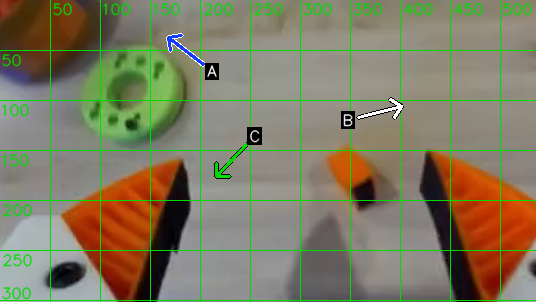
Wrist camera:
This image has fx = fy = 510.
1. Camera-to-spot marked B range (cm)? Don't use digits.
forty-one centimetres
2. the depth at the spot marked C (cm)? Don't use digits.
forty-two centimetres
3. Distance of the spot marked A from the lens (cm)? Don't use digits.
forty-seven centimetres
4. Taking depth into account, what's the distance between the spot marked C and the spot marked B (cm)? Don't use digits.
sixteen centimetres
